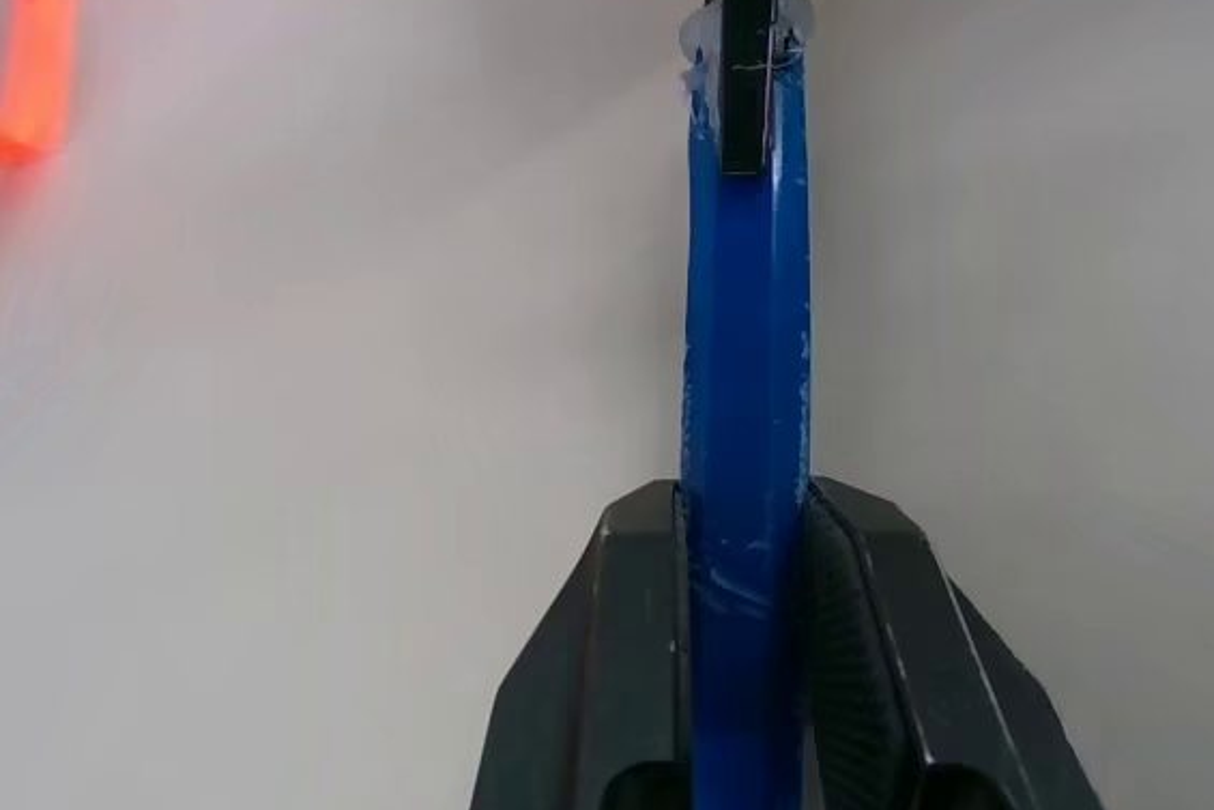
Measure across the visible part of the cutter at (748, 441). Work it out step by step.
Physical span: about 1.4 cm
Opposite edges: (682, 441), (808, 441)
Apparent span = 808 - 682 = 126 px
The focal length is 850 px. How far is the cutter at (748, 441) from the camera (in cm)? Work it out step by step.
Depth = focal length * physical span / apparent span = 850 * 1.4 / 126 = 9.4 cm
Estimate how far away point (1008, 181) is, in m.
0.096
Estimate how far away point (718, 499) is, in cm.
9.1
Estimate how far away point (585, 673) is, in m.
0.065
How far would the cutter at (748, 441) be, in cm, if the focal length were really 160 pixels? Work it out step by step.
Depth = focal length * physical span / apparent span = 160 * 1.4 / 126 = 1.8 cm
